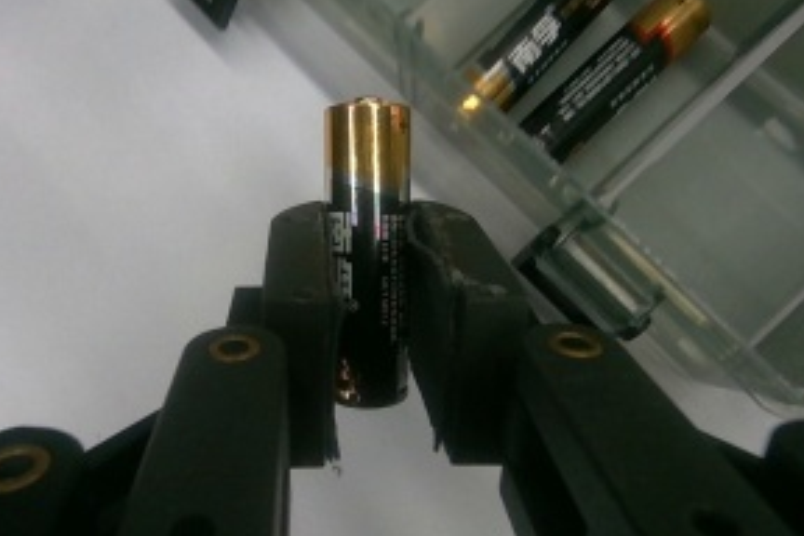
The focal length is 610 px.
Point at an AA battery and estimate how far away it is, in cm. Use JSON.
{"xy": [367, 124], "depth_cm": 8.2}
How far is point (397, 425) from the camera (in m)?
0.14
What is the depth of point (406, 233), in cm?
9.0
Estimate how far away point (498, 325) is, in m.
0.07
